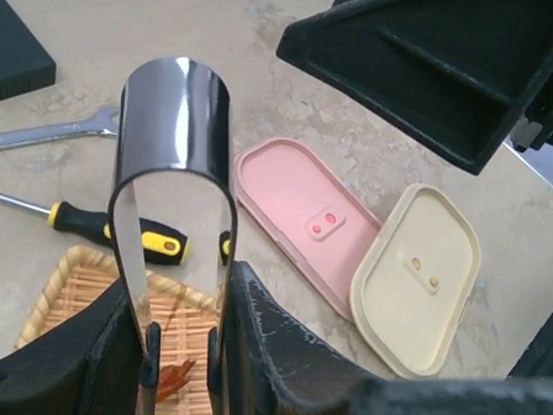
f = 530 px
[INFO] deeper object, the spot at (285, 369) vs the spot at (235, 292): the spot at (235, 292)
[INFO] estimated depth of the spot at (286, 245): 436mm
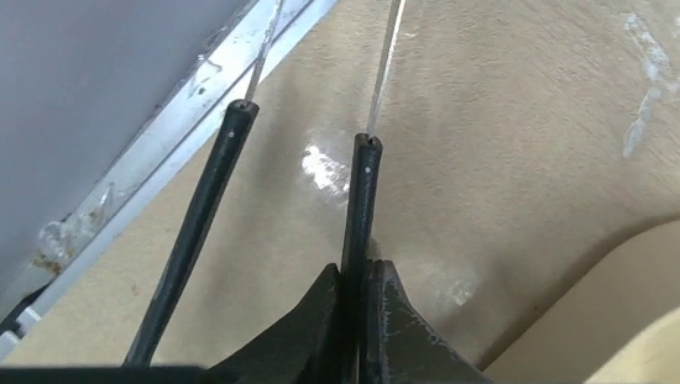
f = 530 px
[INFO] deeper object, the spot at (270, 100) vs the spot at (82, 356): the spot at (82, 356)
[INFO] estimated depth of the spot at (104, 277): 190mm
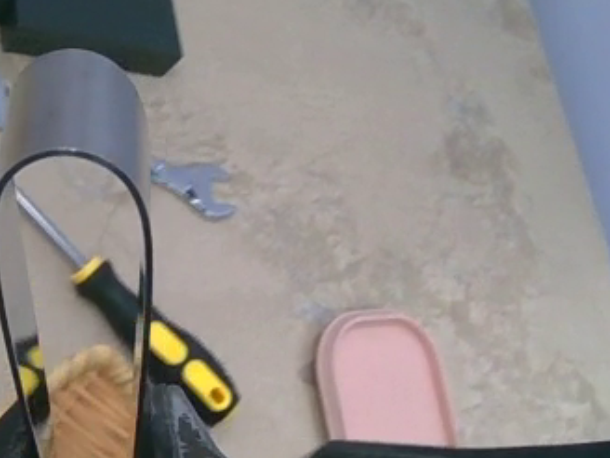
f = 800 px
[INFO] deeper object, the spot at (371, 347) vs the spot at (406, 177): the spot at (406, 177)
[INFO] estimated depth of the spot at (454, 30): 698mm
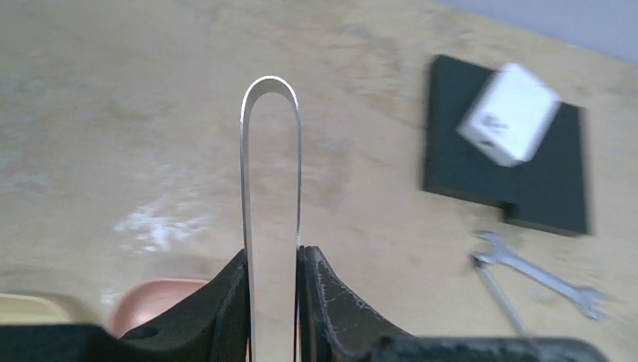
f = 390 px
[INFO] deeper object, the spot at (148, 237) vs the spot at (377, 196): the spot at (377, 196)
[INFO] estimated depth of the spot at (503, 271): 428mm
